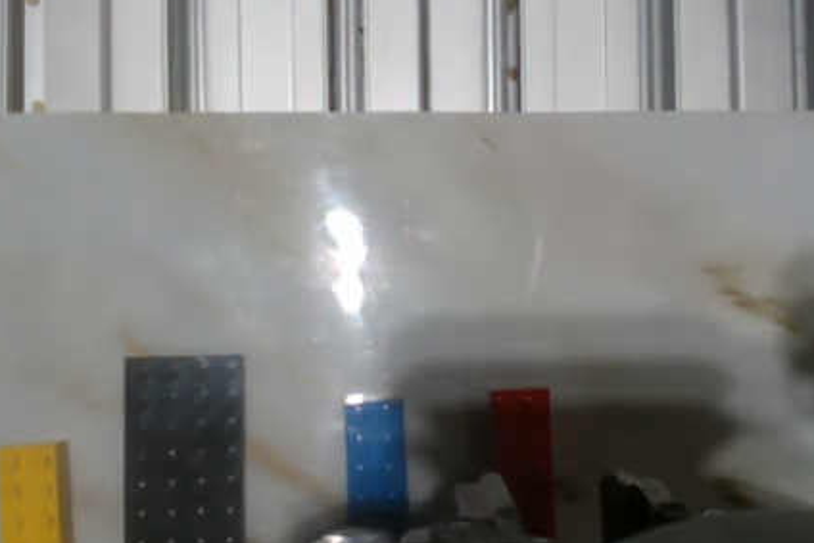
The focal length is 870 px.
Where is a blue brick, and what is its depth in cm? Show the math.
Position in the image: (379, 501)
Edges: (348, 467), (405, 464)
Size in pixels = sqrt((405 - 348)^2 + (467 - 464)^2) = 57 px
Physical size ≈ 1.6 cm
Distance = focal length * physical size / size in pixels = 870 * 1.6 / 57 = 24.4 cm
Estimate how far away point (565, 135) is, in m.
0.250
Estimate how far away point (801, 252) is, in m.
0.252
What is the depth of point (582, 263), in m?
0.249
